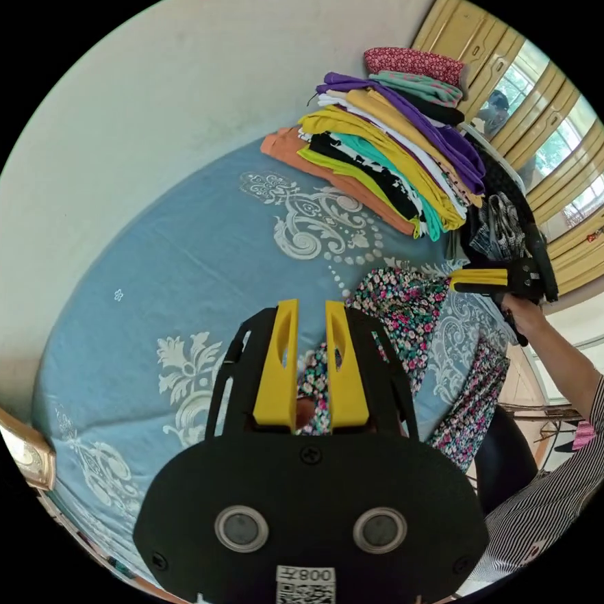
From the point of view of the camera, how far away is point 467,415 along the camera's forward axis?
0.30 metres

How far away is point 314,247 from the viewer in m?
0.38

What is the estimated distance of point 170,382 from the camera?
266 mm

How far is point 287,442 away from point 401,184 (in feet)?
1.56

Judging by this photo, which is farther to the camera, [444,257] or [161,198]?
[444,257]

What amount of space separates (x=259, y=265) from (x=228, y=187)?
0.23 metres

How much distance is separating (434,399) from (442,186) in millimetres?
442

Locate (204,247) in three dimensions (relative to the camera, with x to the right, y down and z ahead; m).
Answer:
(-0.190, -0.107, 0.342)

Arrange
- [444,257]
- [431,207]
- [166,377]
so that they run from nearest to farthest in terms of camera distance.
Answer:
[166,377], [431,207], [444,257]

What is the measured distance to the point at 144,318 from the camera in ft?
0.94

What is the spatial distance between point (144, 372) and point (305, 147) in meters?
0.58

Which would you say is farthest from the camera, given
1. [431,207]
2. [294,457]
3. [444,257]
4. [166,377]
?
[444,257]

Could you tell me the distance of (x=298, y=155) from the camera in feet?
1.30

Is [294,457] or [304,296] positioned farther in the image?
[304,296]

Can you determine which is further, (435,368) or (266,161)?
(266,161)

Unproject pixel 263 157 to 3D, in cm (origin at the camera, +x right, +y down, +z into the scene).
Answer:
(-10.8, -39.5, 44.1)

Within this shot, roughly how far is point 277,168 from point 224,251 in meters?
0.28

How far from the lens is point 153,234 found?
0.33 m

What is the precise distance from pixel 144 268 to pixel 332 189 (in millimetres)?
463

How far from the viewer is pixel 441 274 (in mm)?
411

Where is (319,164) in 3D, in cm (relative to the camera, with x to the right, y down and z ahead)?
(3.7, -31.9, 38.0)

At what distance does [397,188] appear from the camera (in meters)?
0.35

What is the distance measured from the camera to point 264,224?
377 mm
